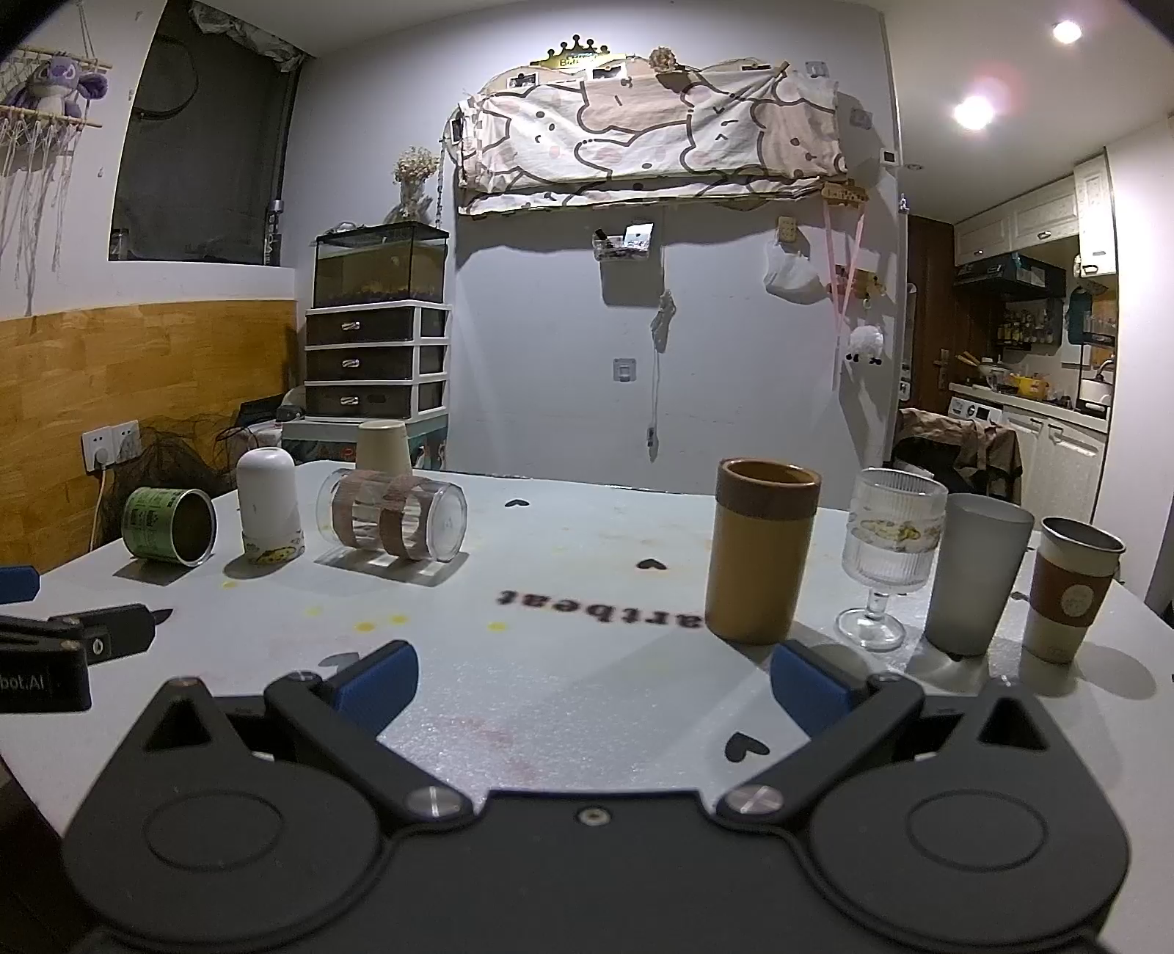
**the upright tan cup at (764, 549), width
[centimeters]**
approximately 6.7 centimeters

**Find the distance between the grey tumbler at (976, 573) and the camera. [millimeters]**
approximately 322 millimeters

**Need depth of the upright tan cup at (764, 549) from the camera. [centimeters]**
approximately 34.7 centimeters

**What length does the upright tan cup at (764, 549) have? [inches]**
approximately 5.3 inches

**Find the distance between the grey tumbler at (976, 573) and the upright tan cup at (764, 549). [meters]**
approximately 0.166 meters

